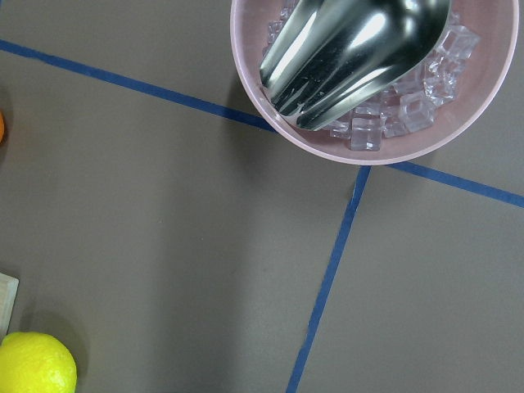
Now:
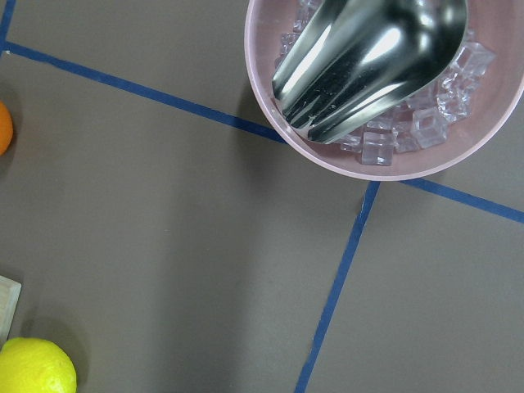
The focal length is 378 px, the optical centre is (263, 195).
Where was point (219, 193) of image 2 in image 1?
[212, 183]
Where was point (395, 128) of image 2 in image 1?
[383, 114]
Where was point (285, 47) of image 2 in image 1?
[272, 35]
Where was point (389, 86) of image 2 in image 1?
[376, 70]
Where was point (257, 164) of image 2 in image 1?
[248, 154]
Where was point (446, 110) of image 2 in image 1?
[433, 94]
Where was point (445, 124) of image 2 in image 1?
[433, 107]
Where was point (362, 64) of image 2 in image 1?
[349, 50]
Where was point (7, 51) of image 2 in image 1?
out of view
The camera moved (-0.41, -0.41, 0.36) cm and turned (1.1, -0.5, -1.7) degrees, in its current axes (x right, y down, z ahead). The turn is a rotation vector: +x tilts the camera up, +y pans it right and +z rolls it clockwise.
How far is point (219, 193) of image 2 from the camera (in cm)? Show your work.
Same point in image 1: (212, 183)
Lens distortion: small
Without the rotation = (212, 183) rotated by (-1.1, 0.5, 1.7) degrees = (216, 189)
Parallax in y = 189 - 193 = -4 px, too small to triangulate
Estimated depth: about 37.4 cm
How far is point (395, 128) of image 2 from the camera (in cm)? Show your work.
Same point in image 1: (383, 114)
Lens distortion: small
Without the rotation = (383, 114) rotated by (-1.1, 0.5, 1.7) degrees = (388, 125)
Parallax in x = 388 - 395 = -7 px, too small to triangulate
Estimated depth: about 30.9 cm
